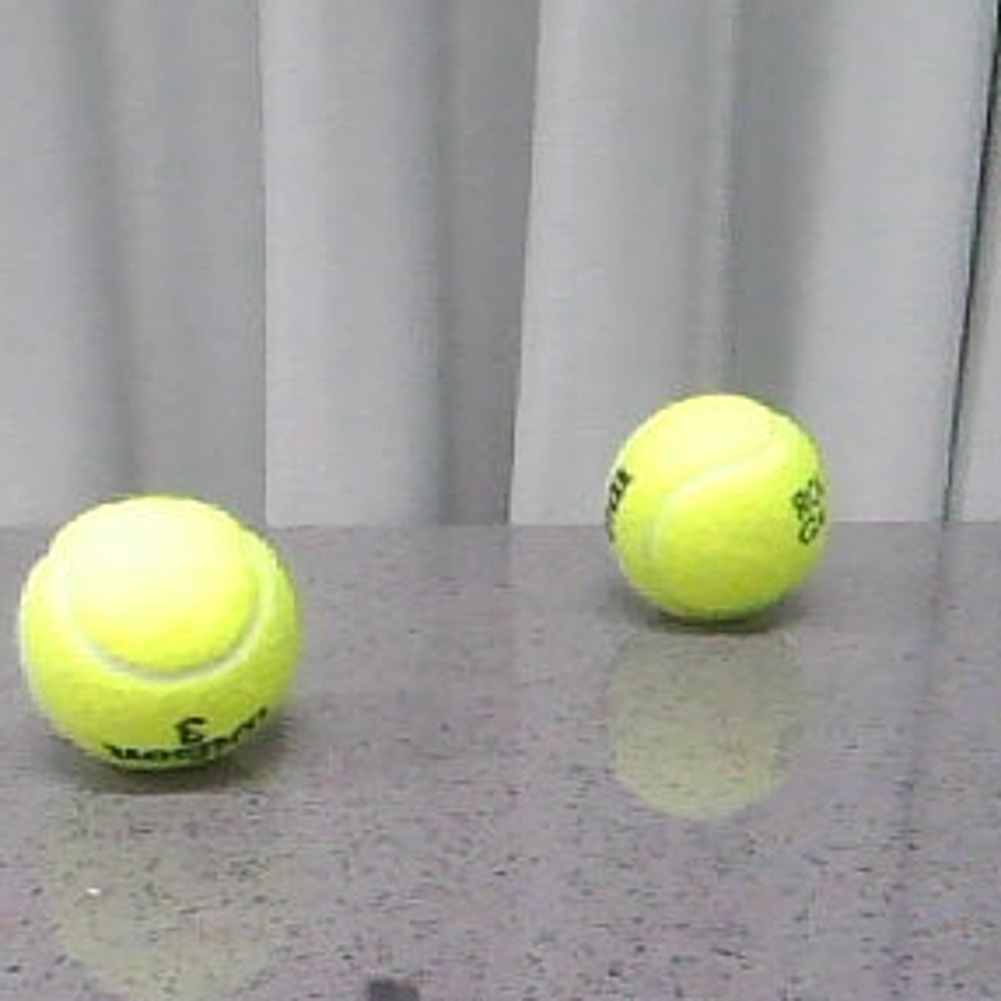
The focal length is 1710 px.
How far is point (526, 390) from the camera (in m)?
0.633
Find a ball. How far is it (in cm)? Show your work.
Pixel: (155, 603)
Endpoints: (19, 633), (299, 633)
Size in the image = 299 - 19 = 280 px
Actual size ≈ 6.6 cm
Distance from the camera = focal length * actual size / size in the image = 1710 * 6.6 / 280 = 40.3 cm
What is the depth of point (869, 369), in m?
0.624
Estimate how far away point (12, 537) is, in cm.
65.5
